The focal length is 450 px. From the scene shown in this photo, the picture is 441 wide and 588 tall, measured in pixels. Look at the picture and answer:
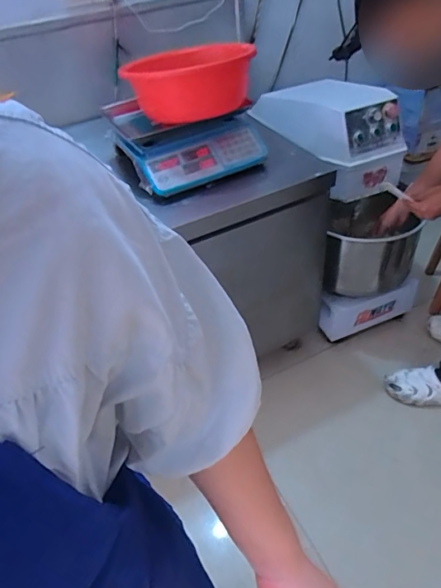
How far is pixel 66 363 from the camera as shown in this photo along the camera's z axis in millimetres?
192

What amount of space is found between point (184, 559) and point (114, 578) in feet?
0.560

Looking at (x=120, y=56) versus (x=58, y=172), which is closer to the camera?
(x=58, y=172)

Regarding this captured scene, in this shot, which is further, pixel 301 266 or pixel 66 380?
pixel 301 266

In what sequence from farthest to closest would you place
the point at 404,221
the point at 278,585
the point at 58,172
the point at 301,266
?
the point at 301,266
the point at 404,221
the point at 278,585
the point at 58,172

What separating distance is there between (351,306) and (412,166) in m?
0.937

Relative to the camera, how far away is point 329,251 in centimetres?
155.8

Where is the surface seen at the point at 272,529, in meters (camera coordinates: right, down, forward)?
(0.051, 0.230, 0.436)

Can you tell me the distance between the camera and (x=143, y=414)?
0.897 feet

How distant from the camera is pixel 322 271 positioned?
164.3 cm

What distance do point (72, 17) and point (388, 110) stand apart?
3.657 ft

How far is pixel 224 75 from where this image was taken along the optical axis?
3.791ft

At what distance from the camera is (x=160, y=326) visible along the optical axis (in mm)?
228

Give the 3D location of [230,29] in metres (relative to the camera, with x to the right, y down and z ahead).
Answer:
(0.040, -1.077, 1.821)

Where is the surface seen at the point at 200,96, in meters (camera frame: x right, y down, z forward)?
(-0.051, -0.496, 1.118)

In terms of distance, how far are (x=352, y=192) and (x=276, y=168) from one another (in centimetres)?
38.6

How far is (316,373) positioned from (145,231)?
169.2 centimetres

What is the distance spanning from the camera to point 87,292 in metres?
0.190

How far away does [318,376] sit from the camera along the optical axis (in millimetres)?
1831

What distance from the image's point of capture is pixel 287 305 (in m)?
1.743

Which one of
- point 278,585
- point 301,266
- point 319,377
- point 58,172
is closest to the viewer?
point 58,172

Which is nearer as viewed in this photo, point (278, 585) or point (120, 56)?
point (278, 585)

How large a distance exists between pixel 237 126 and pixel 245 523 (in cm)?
109.7
